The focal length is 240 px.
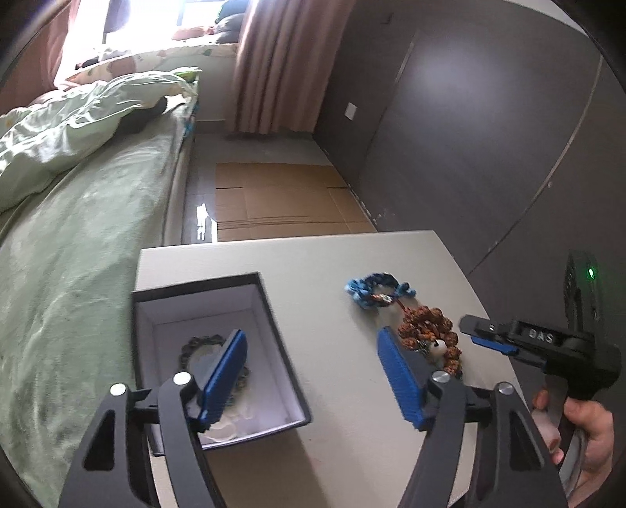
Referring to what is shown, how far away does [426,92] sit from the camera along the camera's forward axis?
64.7 cm

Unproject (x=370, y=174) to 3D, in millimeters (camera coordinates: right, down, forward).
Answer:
(275, -446, 1070)

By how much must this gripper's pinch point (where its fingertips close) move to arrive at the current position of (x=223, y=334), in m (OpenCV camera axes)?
(-0.080, 0.025, 0.068)

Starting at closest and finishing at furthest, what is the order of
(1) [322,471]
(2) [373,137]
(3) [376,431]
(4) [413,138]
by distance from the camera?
1. (1) [322,471]
2. (3) [376,431]
3. (4) [413,138]
4. (2) [373,137]

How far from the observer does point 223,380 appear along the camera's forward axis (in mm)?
83

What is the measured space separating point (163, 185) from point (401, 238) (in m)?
0.46

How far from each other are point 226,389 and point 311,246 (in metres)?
0.23

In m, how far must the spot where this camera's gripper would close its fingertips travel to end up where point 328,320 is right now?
0.11

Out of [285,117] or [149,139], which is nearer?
[149,139]

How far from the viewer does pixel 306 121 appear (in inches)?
56.24

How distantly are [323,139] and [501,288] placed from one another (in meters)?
1.38

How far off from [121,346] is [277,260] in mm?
198

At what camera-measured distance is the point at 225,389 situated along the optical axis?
82mm

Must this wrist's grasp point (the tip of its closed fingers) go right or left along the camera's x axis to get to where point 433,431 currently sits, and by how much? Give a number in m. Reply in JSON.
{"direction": "right", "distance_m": 0.033}

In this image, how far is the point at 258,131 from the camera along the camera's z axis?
134.8 centimetres

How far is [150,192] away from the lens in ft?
1.06

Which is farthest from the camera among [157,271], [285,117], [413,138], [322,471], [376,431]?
[285,117]

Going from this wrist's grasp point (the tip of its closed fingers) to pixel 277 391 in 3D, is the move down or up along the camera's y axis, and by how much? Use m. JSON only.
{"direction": "down", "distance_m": 0.069}

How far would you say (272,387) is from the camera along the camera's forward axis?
182 millimetres

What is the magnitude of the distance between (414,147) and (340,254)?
75.3cm

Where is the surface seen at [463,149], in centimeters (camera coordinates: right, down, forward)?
(48.4, -37.9, 59.2)

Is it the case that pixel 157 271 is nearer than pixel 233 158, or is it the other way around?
pixel 157 271

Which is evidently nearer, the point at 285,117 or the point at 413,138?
the point at 413,138

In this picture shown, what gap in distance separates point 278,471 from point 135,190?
1.380 feet

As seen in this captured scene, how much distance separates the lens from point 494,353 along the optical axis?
25.6 cm

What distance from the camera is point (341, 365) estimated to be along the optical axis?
0.21 meters

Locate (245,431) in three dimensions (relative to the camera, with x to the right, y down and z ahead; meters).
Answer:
(-0.053, 0.128, 0.150)
